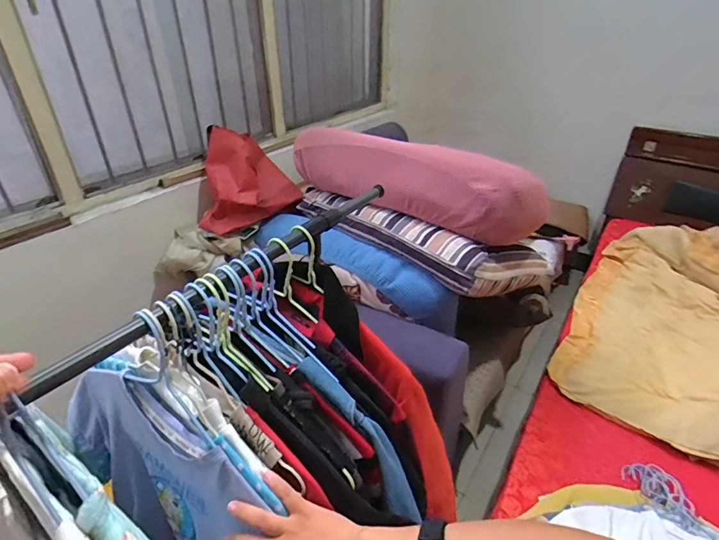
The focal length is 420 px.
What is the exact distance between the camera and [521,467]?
1078mm

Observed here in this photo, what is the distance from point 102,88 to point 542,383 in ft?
5.300

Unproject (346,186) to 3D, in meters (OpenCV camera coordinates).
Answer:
(-0.040, -0.256, 1.300)

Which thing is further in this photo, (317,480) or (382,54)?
(382,54)

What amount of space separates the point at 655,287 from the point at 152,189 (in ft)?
6.743

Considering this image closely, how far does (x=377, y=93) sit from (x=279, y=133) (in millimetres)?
869

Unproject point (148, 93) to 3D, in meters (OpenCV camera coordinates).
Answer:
(-0.691, -0.579, 1.394)

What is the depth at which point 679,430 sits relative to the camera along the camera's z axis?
1.179 metres

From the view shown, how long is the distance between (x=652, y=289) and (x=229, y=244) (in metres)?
1.756

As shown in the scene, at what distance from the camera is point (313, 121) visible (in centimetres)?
209.3

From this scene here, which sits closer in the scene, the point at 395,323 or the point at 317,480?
the point at 317,480

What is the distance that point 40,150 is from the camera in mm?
1144

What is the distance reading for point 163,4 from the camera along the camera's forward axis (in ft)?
4.431

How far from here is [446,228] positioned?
3.736 feet

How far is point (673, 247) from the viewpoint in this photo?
1996mm

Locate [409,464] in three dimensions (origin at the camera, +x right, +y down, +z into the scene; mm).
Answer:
(73, 285, 624)

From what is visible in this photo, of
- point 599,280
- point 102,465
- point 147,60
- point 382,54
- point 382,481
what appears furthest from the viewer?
point 382,54

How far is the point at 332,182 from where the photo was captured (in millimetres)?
1340

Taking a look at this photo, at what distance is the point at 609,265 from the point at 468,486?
50.58 inches

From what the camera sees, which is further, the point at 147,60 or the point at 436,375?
the point at 147,60

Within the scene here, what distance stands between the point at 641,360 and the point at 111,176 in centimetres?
186.8

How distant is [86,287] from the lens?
1261mm

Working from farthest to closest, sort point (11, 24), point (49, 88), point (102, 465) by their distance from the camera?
point (49, 88), point (11, 24), point (102, 465)
